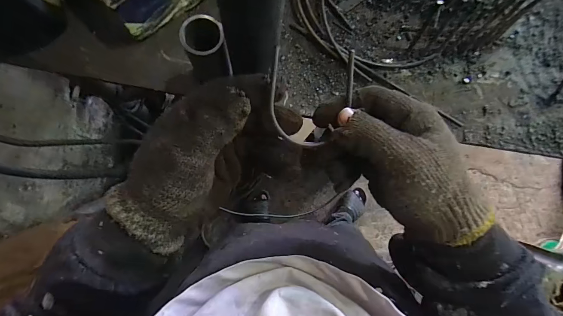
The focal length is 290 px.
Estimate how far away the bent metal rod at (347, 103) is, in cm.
20.8
